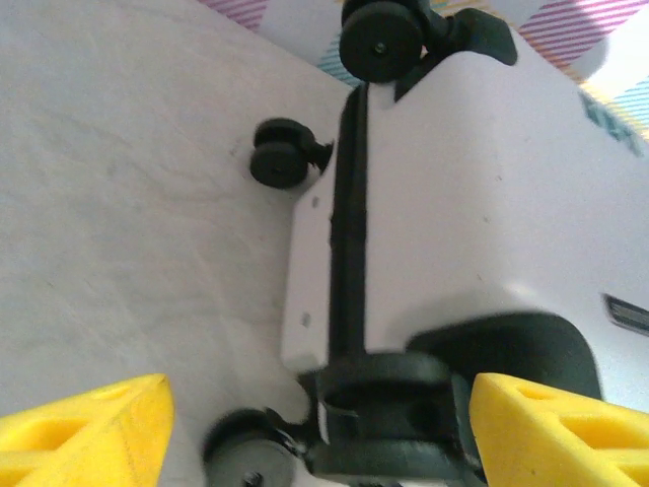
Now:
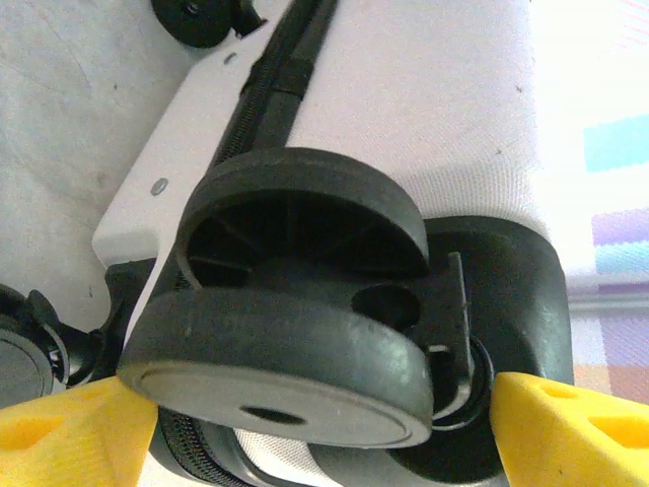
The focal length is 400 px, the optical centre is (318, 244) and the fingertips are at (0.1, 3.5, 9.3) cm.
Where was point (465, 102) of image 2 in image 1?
[456, 238]
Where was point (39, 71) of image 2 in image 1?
[221, 254]
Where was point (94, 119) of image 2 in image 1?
[257, 266]
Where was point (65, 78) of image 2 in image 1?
[234, 250]
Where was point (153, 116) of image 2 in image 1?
[286, 249]
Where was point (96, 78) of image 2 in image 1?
[250, 240]
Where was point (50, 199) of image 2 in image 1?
[252, 328]
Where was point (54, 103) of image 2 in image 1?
[234, 269]
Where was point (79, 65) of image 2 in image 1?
[238, 237]
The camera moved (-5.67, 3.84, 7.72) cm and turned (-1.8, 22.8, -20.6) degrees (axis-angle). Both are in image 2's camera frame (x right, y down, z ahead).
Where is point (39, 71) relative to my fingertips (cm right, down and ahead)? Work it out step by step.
Match in image 1: (221, 254)
Lens distortion: small
Corrected for the turn = (221, 254) rotated by (1.8, -22.8, 20.6) degrees = (33, 168)
Parallax in y = 168 - 71 = 97 px
Pixels from centre = 168 - 244 = -76 px
Depth = (focal length * move down - pixels from centre * move ahead) / parallax = (400 * 3.84 - (-76) * 7.72) / 97 = (1536 - (-586.72)) / 97 = 2122.72 / 97 = 21.9 cm
Right of the camera ≈ -15.5 cm
Down from the camera ≈ -9.7 cm
Offset = (right, down, depth) - fingertips = (-15.5, -9.7, 21.9) - (0.1, 3.5, 9.3) = (-15.6, -13.2, 12.6) cm
Between the fingers? no
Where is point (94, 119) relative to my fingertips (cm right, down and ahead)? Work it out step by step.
Match in image 1: (257, 266)
Lens distortion: small
Corrected for the turn = (257, 266) rotated by (1.8, -22.8, 20.6) degrees = (75, 198)
Parallax in y = 198 - 119 = 79 px
Pixels from centre = 198 - 244 = -46 px
Depth = (focal length * move down - pixels from centre * move ahead) / parallax = (400 * 3.84 - (-46) * 7.72) / 79 = (1536 - (-355.12)) / 79 = 1891.12 / 79 = 23.9 cm
Right of the camera ≈ -13.6 cm
Down from the camera ≈ -7.6 cm
Offset = (right, down, depth) - fingertips = (-13.6, -7.6, 23.9) - (0.1, 3.5, 9.3) = (-13.7, -11.1, 14.6) cm
Between the fingers? no
